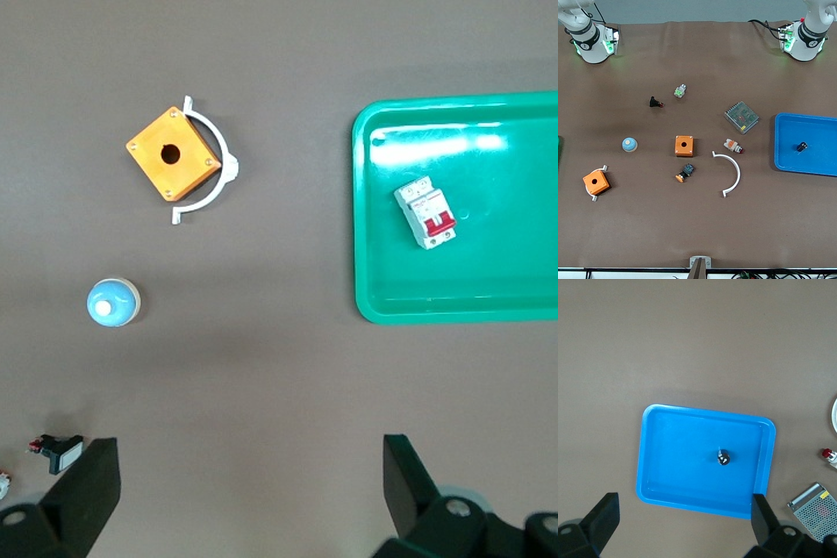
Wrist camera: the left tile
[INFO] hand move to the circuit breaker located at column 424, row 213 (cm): 17.0 right, then 9.5 up, then 33.5 forward
